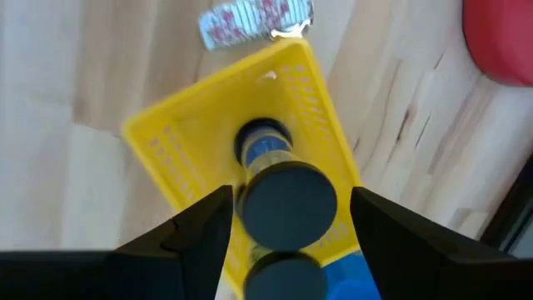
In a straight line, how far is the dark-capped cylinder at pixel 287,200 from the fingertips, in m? 0.015m
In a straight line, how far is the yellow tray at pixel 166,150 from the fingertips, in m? 0.105m
